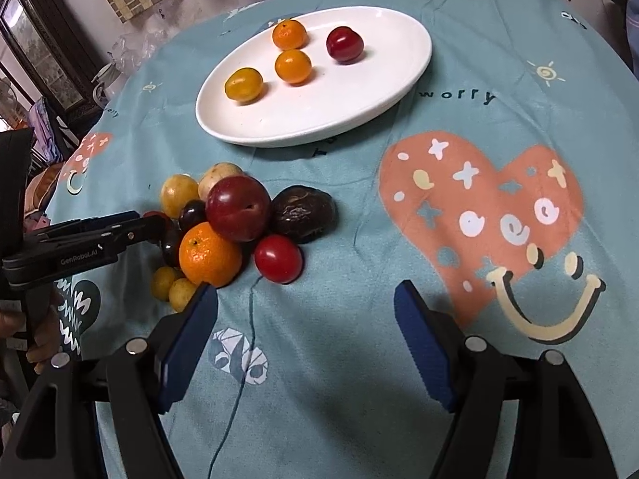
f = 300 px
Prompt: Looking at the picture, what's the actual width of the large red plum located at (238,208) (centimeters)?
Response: ~4.1 cm

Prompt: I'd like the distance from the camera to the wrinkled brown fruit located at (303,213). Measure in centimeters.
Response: ~18.3 cm

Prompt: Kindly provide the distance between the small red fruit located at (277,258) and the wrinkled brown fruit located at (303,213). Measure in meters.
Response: ~0.032 m

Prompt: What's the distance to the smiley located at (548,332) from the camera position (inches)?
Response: ~4.4 in

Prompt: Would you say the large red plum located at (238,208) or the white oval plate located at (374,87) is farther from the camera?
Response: The white oval plate

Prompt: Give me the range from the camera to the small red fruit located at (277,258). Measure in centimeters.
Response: ~17.7 cm

